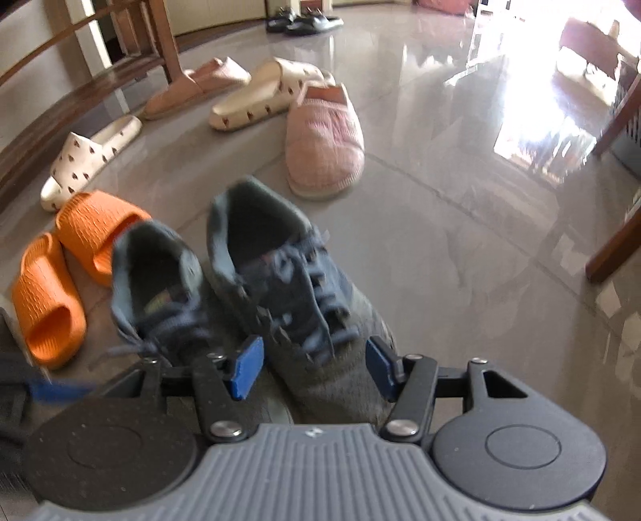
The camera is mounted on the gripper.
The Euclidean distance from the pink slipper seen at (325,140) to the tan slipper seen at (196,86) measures 35.3cm.
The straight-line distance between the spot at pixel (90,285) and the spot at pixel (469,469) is 41.0cm.
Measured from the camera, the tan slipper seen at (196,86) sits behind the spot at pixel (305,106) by 12.9cm.
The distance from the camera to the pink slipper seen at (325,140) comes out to 34.3cm.
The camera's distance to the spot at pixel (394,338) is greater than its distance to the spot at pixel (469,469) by 22.5cm.
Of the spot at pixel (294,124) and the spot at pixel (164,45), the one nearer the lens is the spot at pixel (294,124).
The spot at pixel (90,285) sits 29.8cm from the camera.
